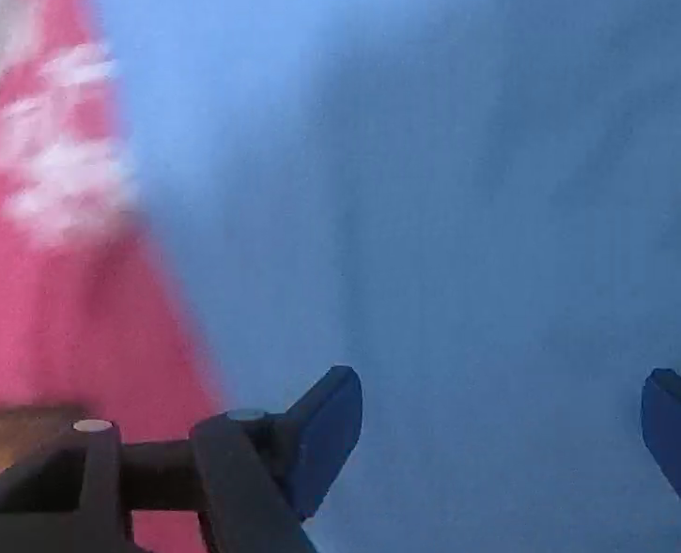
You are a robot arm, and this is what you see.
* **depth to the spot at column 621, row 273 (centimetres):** 16
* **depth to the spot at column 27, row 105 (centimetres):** 29
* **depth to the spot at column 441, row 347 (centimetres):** 18
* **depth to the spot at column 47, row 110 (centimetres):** 28
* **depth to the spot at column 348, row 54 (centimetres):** 20
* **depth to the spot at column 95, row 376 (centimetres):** 24
